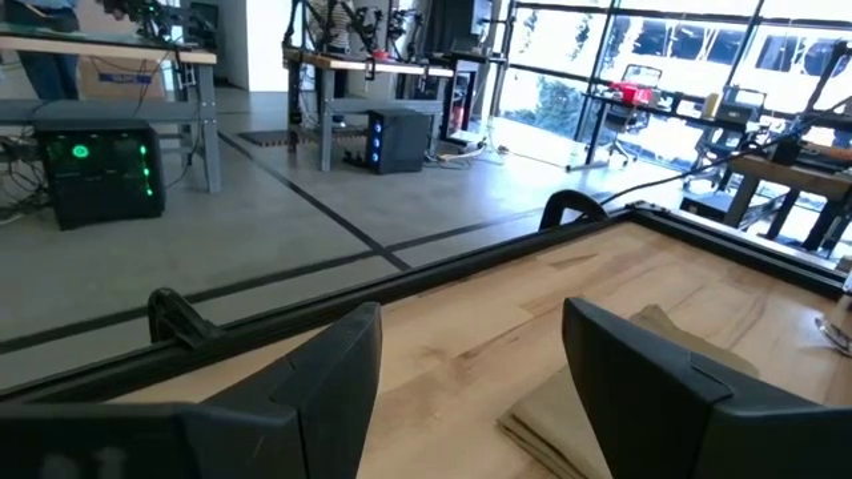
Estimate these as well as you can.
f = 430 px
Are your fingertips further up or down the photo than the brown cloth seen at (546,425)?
up
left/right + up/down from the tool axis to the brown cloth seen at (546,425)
0.069 m to the right / 0.162 m down
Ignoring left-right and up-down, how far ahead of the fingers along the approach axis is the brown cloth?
0.139 m
